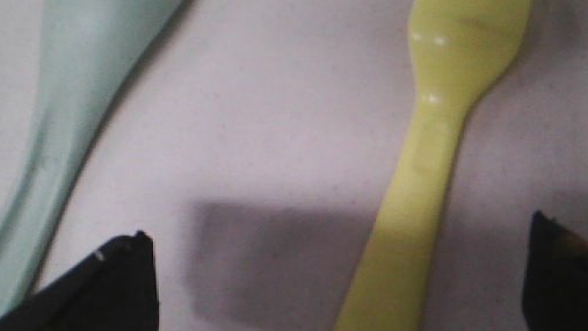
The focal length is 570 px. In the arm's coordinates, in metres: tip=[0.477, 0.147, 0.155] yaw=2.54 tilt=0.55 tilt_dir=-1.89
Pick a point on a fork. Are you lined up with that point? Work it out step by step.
Fork: pixel (472, 1)
Going straight down, the gripper lands at: (354, 265)
Error right in the image ≈ 0.031 m
Error up in the image ≈ 0.060 m
Image right, in the arm's axes = (cos(yaw), sin(yaw)) = (cos(2.54), sin(2.54)) = (-0.824, 0.566)
Image up, in the arm's axes = (-sin(yaw), cos(yaw)) = (-0.566, -0.824)
Move = error right × image right + error up × image up = 0.031 × (-0.824, 0.566) + 0.060 × (-0.566, -0.824) = (-0.060, -0.032) m
Target = tip + move = (0.477, 0.147) + (-0.060, -0.032) = (0.417, 0.115) m
Length of the move = √((-0.060)² + (-0.032)²) = 0.068 m
Lined up (within 0.02 m)? 0.068 ≥ 0.02, so no
